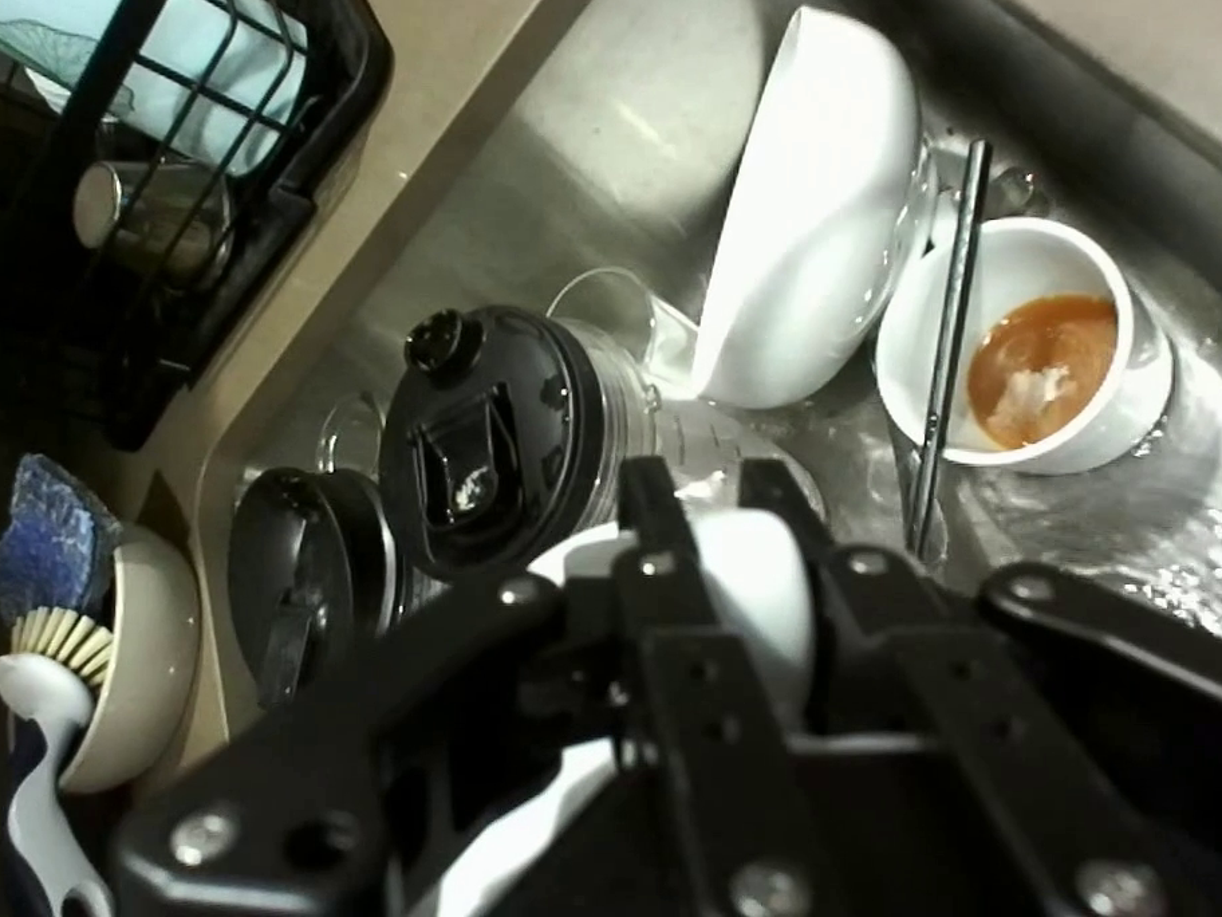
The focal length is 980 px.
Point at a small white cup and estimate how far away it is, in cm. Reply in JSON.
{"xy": [1039, 258], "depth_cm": 36.7}
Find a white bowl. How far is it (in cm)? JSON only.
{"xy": [157, 613], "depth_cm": 45.9}
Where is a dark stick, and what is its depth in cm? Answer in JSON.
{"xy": [961, 271], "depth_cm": 35.6}
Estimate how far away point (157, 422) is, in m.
0.565
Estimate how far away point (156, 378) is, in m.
0.540
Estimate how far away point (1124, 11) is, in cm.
22.3
